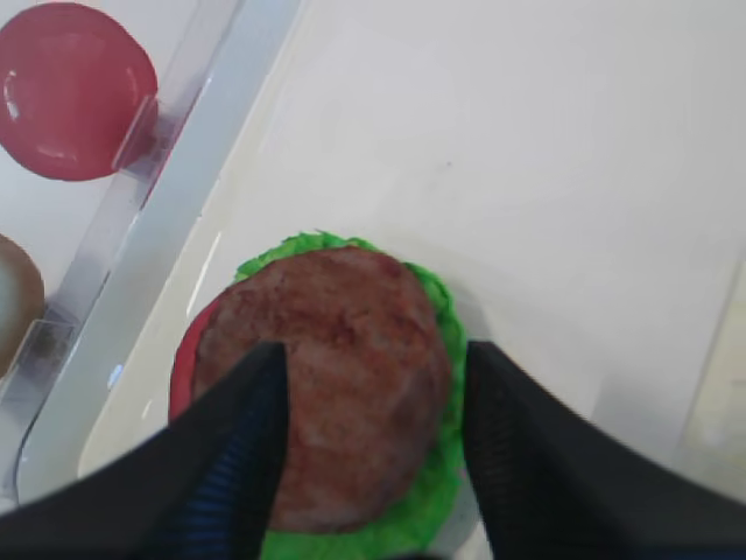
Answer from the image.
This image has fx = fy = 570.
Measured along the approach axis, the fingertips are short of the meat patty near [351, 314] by 1.5 inches.
